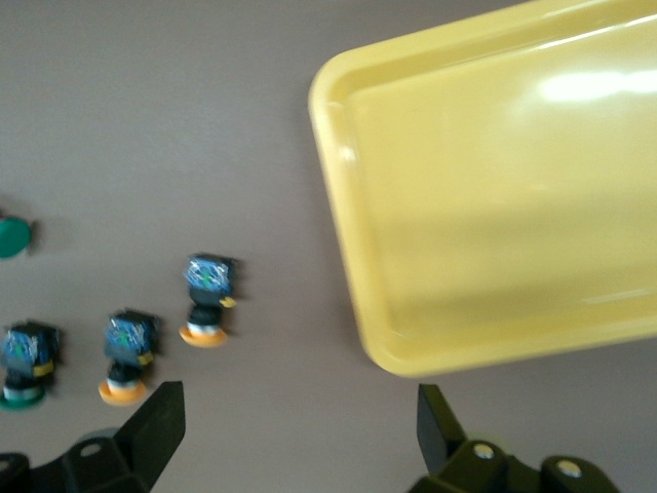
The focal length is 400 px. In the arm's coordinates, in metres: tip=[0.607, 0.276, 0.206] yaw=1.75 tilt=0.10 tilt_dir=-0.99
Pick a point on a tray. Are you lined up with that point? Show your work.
Tray: pixel (494, 204)
Spot straight below the gripper: (338, 279)
Gap right in the picture ≈ 0.133 m
Gap up in the picture ≈ 0.066 m
Picture right, in the arm's axes = (cos(yaw), sin(yaw)) = (cos(1.75), sin(1.75)) = (-0.178, 0.984)
Picture up, in the arm's axes = (-sin(yaw), cos(yaw)) = (-0.984, -0.178)
Move = gap right × picture right + gap up × picture up = 0.133 × (-0.178, 0.984) + 0.066 × (-0.984, -0.178) = (-0.089, 0.119) m
Target = tip + move = (0.607, 0.276) + (-0.089, 0.119) = (0.518, 0.395) m
Length of the move = √((-0.089)² + 0.119²) = 0.149 m
Lined up (within 0.02 m)? 0.149 ≥ 0.02, so no
